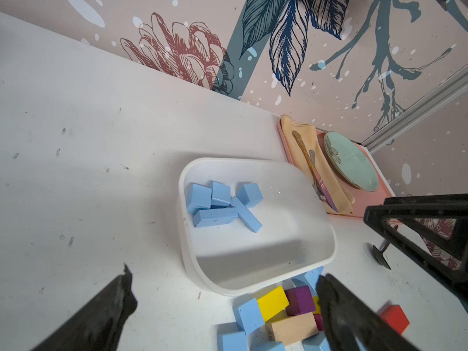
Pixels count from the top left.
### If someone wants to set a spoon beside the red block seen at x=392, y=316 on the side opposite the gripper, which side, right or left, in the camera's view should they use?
right

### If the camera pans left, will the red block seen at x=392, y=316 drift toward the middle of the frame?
no

